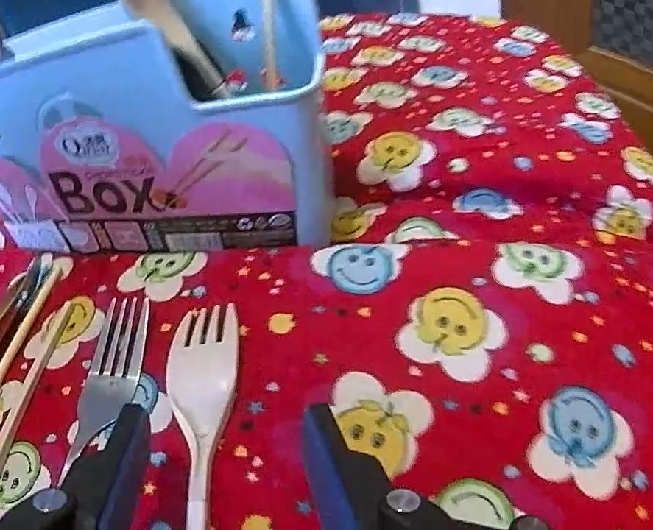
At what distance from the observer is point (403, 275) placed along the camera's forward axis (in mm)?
175

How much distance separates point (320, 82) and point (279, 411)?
0.119m

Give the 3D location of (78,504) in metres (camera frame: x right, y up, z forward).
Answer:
(-0.043, -0.043, 0.063)

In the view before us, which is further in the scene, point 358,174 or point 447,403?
point 358,174

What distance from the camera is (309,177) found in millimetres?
182

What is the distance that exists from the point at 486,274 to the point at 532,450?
0.071 meters

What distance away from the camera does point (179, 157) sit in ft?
0.549

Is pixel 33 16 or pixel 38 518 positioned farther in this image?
pixel 33 16

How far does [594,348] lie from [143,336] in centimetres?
17.4

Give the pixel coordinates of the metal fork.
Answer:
(112, 372)

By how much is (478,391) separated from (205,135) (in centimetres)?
13.2

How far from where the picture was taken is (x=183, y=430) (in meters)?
0.134

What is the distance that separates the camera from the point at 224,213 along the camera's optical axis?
18.8 centimetres

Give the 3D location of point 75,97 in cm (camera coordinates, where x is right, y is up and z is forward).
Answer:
(-9.2, 6.7, 14.5)

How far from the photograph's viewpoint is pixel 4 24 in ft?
1.573

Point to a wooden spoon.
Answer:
(156, 4)

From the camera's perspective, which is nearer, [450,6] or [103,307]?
[103,307]

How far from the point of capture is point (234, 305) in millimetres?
173

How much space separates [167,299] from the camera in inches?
7.09
